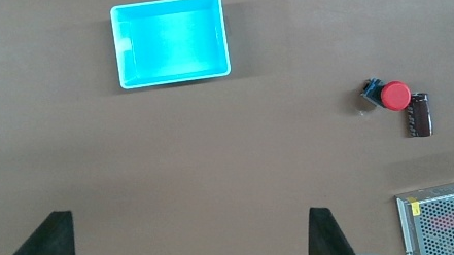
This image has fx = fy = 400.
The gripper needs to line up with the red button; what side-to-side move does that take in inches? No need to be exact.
Best guess: 9 inches right.
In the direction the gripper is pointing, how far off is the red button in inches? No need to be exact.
14 inches from the fingertips.
